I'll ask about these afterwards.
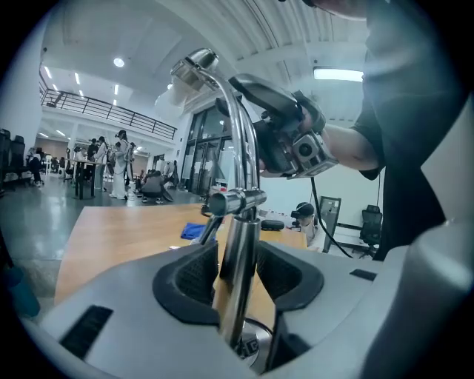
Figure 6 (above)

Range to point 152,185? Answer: From the lens, point 152,185 is about 216 centimetres away.
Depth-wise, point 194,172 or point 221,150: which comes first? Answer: From the camera's viewpoint, the closer of point 194,172 and point 221,150 is point 221,150.
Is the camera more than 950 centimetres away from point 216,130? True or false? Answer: False.
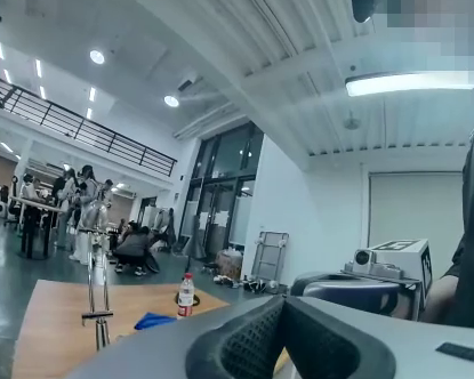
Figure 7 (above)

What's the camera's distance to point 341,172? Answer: The camera is separated from point 341,172 by 267 centimetres.
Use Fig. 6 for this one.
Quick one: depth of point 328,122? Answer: Along the camera's viewing axis, point 328,122 is 204 centimetres out.
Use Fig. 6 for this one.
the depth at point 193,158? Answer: The camera's distance to point 193,158 comes out to 519 centimetres.
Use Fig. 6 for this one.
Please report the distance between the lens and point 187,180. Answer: Seen from the camera, point 187,180 lies at a depth of 538 centimetres.
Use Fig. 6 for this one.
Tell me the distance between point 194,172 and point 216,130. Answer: The 3D distance between point 194,172 and point 216,130 comes to 218 centimetres.
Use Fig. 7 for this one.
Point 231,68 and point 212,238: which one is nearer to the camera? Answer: Weighing point 231,68 against point 212,238 for camera distance, the nearer is point 231,68.
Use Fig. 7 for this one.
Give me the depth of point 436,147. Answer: The scene depth at point 436,147 is 155 centimetres.
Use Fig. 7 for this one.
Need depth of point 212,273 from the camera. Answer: Along the camera's viewing axis, point 212,273 is 366 centimetres out.
